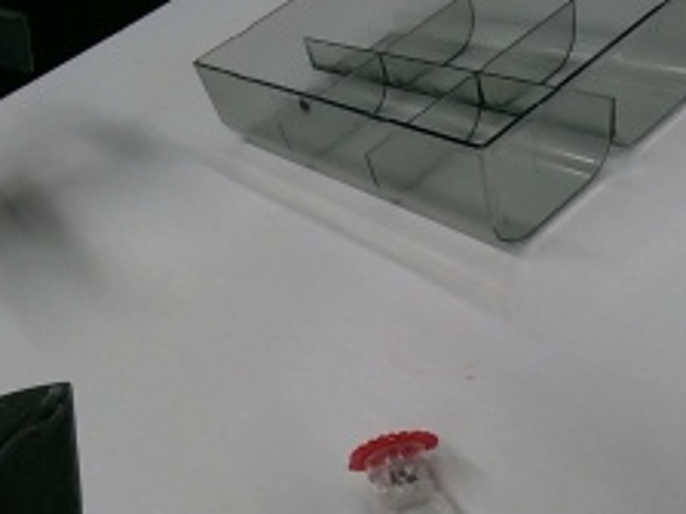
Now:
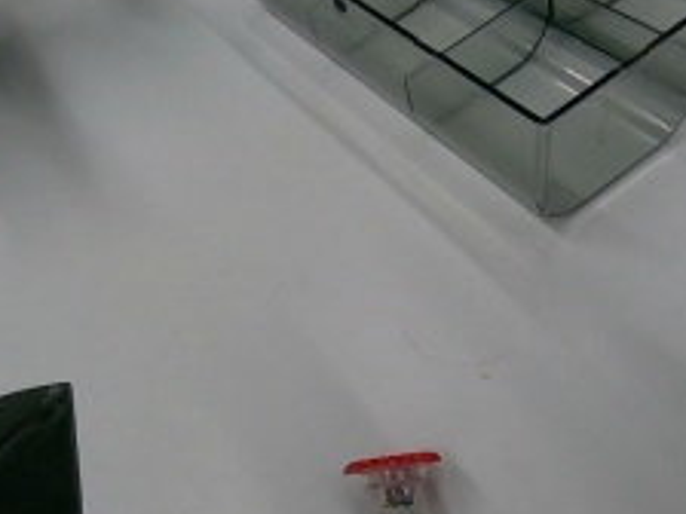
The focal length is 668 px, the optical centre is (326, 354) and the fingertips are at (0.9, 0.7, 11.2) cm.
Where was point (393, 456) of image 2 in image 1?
[393, 435]
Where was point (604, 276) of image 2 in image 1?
[564, 283]
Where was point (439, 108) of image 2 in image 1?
[401, 181]
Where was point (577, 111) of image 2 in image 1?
[508, 138]
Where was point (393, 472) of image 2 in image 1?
[394, 456]
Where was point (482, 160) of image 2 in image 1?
[441, 213]
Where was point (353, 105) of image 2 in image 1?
[327, 198]
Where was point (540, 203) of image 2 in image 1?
[497, 230]
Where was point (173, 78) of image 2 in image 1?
[169, 199]
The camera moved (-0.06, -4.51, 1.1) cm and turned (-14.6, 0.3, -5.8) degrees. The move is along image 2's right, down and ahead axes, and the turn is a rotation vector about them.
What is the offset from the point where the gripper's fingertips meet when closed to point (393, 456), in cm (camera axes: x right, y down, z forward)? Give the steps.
Same point in image 1: (393, 435)
Lens distortion: small
Corrected for the turn = (393, 435) rotated by (14.6, -0.3, 5.8) degrees = (390, 270)
Parallax in y = 270 - 456 = -186 px
Pixels from centre = 270 - 354 = -84 px
Depth = (focal length * move down - pixels from centre * move ahead) / parallax = (668 * (-4.51) - (-84) * 1.1) / (-186) = (-3012.68 - (-92.4)) / (-186) = -2920.28 / (-186) = 15.7 cm
Right of the camera = (x - centre x) * depth / focal length = (393 - 326) * 15.7 / 668 = 1.6 cm
Down from the camera = (y - centre y) * depth / focal length = (456 - 354) * 15.7 / 668 = 2.4 cm
From the fingertips = (right, down, depth) - fingertips = (1.6, 2.4, 15.7) - (0.9, 0.7, 11.2) = (0.7, 1.7, 4.5) cm
If I closed now, would that point be between the fingertips? no
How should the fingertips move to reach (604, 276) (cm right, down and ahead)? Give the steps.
Same point in image 1: (564, 283)
Lens distortion: small
Corrected for the turn = (564, 283) rotated by (14.6, -0.3, 5.8) degrees = (589, 129)
Parallax in y = 129 - 276 = -147 px
Pixels from centre = 129 - 354 = -225 px
Depth = (focal length * move down - pixels from centre * move ahead) / parallax = (668 * (-4.51) - (-225) * 1.1) / (-147) = (-3012.68 - (-247.5)) / (-147) = -2765.18 / (-147) = 18.8 cm
Right of the camera = (x - centre x) * depth / focal length = (604 - 326) * 18.8 / 668 = 7.8 cm
Down from the camera = (y - centre y) * depth / focal length = (276 - 354) * 18.8 / 668 = -2.2 cm
From the fingertips = (right, down, depth) - fingertips = (7.8, -2.2, 18.8) - (0.9, 0.7, 11.2) = (6.9, -2.9, 7.6) cm
If I closed now, would that point be between the fingertips? no
